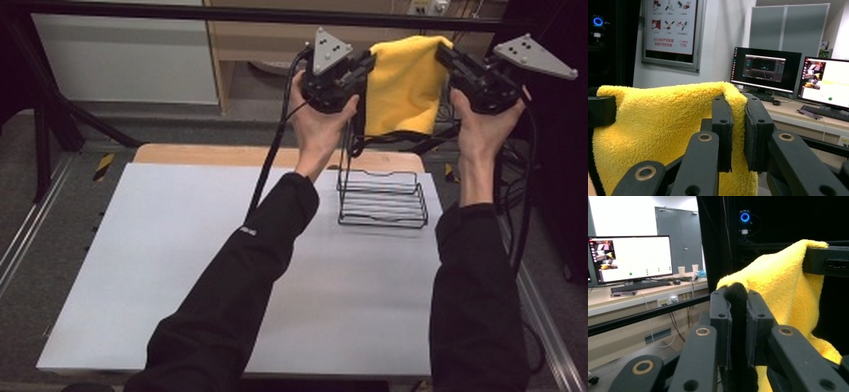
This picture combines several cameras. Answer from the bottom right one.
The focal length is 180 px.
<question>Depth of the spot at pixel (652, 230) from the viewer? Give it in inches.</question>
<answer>About 157.8 inches.</answer>
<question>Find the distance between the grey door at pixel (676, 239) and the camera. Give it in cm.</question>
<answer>About 468.1 centimeters.</answer>
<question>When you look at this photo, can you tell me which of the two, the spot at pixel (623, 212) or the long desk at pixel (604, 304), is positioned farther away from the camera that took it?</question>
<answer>The spot at pixel (623, 212).</answer>
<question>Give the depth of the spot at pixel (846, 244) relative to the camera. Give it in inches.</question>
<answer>About 32.1 inches.</answer>
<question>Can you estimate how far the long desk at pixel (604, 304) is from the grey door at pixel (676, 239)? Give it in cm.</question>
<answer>About 392.7 centimeters.</answer>
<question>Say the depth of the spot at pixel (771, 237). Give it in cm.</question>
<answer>About 114.3 centimeters.</answer>
